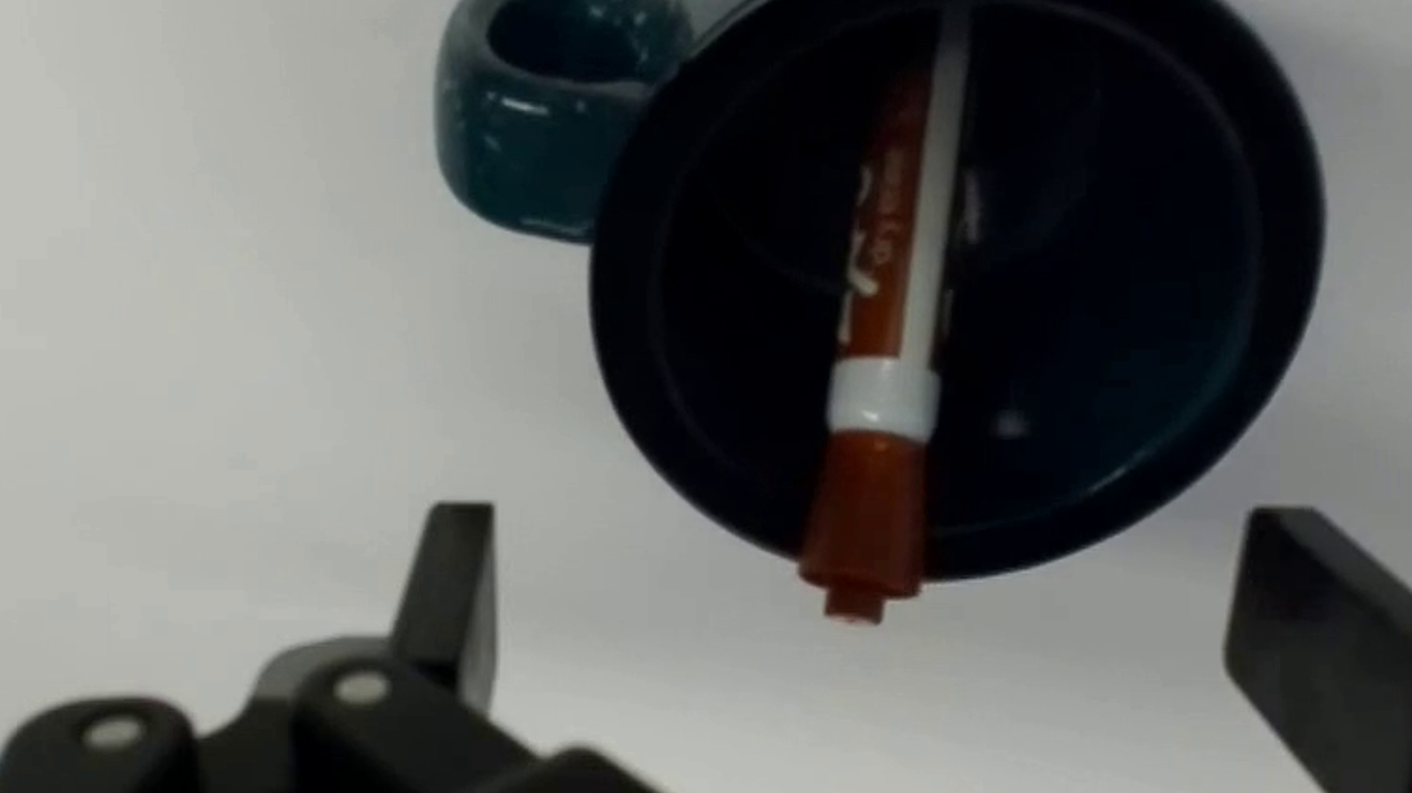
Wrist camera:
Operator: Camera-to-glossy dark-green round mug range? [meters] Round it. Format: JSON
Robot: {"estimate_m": 0.20}
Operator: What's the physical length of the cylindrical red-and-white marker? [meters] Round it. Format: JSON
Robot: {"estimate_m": 0.09}
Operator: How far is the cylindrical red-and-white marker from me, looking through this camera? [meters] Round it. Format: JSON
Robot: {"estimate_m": 0.22}
